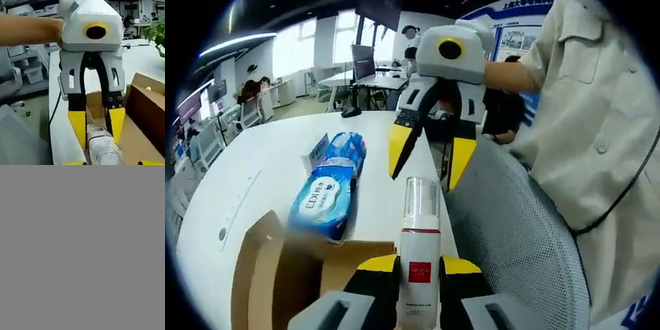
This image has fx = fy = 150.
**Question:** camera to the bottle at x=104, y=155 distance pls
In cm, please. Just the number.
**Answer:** 11

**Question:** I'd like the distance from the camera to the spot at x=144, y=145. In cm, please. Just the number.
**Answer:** 32

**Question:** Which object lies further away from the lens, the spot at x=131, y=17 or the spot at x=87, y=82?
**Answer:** spot at x=131, y=17

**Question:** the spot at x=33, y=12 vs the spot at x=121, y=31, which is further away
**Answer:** spot at x=33, y=12

